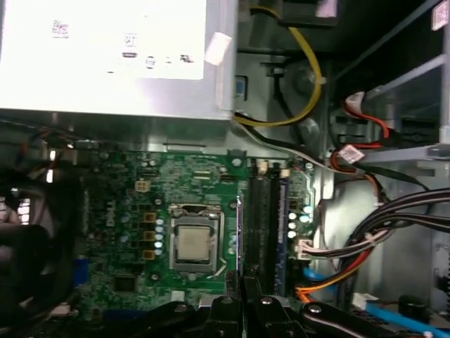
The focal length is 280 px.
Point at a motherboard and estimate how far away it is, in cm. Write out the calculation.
Position in the image: (171, 217)
Edges: (84, 235), (294, 239)
Apparent size = √((294 - 84)² + (239 - 235)²) = 210 px
True size ≈ 20.6 cm
Distance from the camera = focal length · true size / apparent size = 280 · 20.6 / 210 = 27.5 cm
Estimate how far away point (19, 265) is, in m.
0.166
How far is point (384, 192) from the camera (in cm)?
24.7
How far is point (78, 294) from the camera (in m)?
0.273
